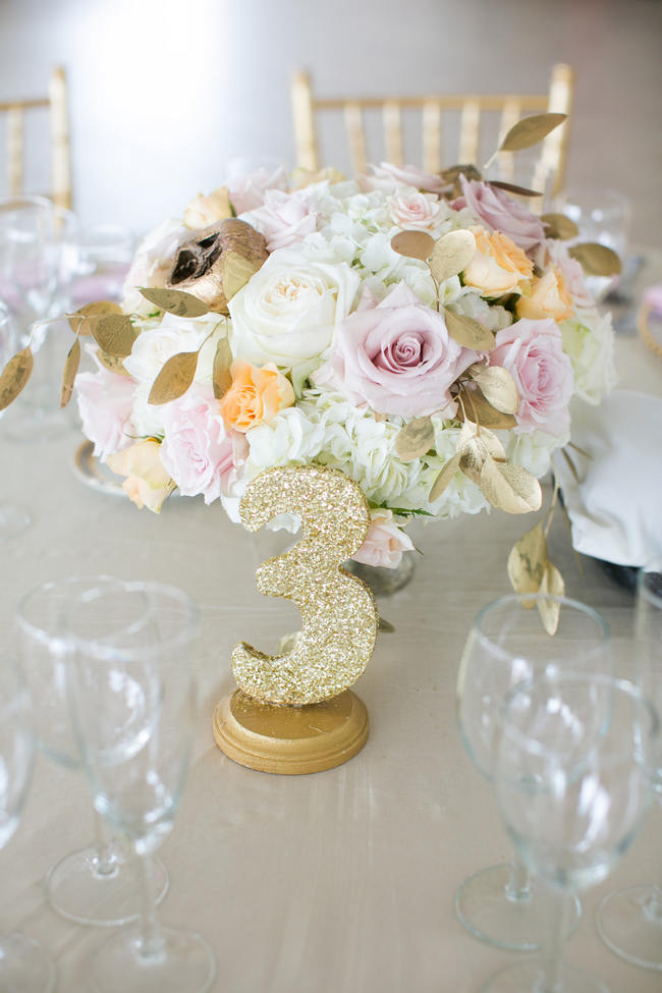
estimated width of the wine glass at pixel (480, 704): 9 centimeters
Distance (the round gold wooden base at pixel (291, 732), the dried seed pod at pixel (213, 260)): 31 centimeters
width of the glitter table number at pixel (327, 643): 9 centimeters
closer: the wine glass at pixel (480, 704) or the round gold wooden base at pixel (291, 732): The wine glass
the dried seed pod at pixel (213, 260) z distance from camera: 100 centimeters
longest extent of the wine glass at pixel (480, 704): 19 centimeters
